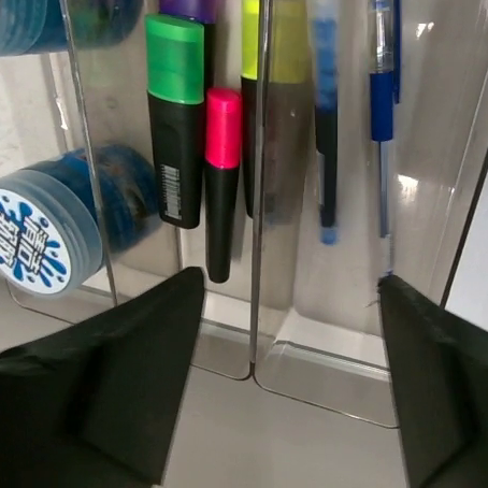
Are my fingertips within 0.05 metres of the green-capped highlighter located at x=174, y=39? Answer yes or no.
No.

